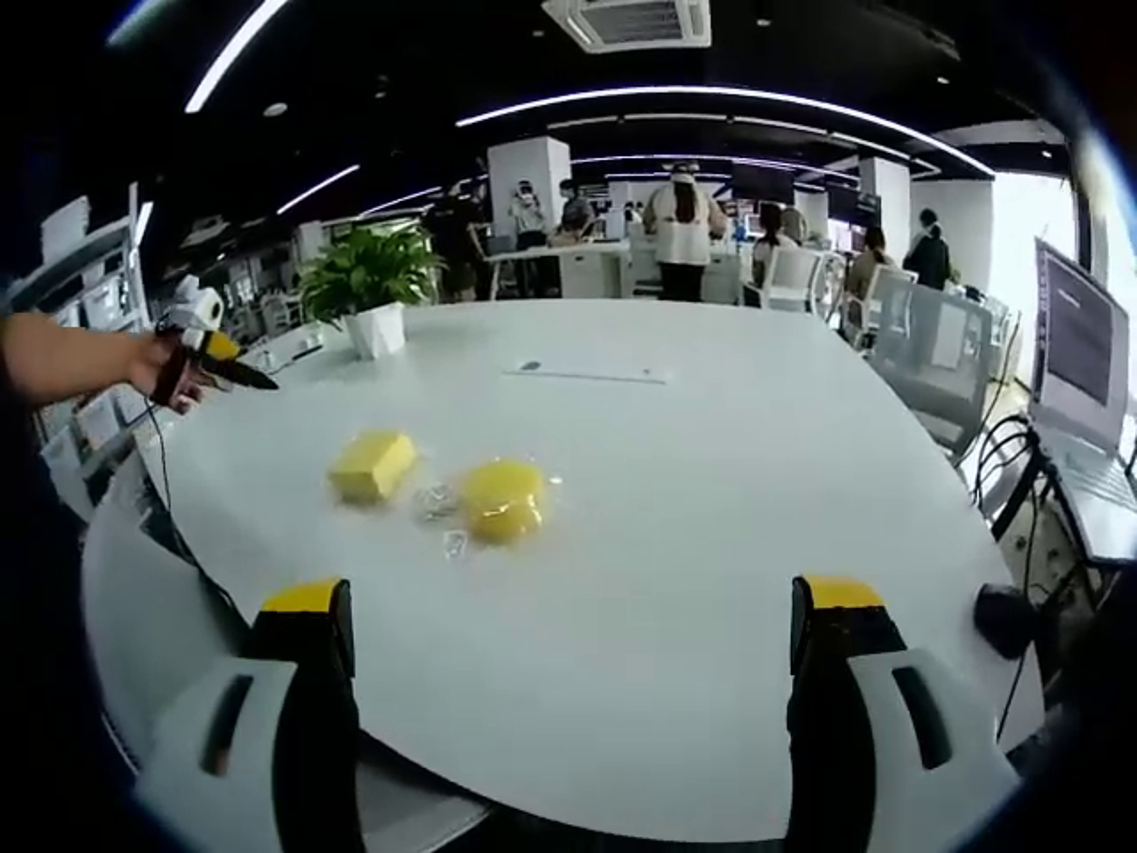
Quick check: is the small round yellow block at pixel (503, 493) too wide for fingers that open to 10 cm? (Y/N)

N

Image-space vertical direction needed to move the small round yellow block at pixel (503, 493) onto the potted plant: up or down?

up

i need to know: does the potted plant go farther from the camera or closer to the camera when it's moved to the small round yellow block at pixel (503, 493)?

closer

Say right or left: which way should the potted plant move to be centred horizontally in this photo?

right

